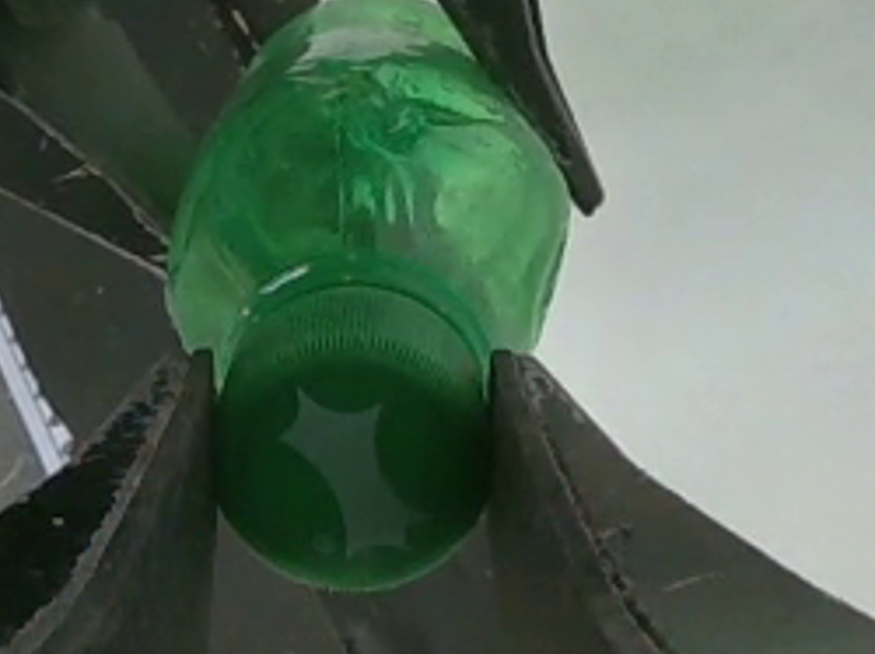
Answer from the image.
Using screen coordinates where y increases downward, is the dy needed to move a cursor from the green bottle at [369, 225] to the green cap at [355, 403] positive or negative? Answer in JSON. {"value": "positive"}
If a gradient fades the image to black at its top edge, which of the green cap at [355, 403] or the green bottle at [369, 225] would be dimmed more? Answer in JSON. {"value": "the green bottle"}
